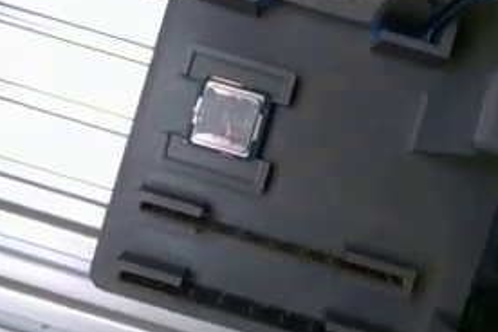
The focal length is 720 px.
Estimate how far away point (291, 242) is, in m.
0.369
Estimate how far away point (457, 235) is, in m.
0.369
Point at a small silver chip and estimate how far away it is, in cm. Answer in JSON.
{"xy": [228, 119], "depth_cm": 35.8}
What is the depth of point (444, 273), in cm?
36.9
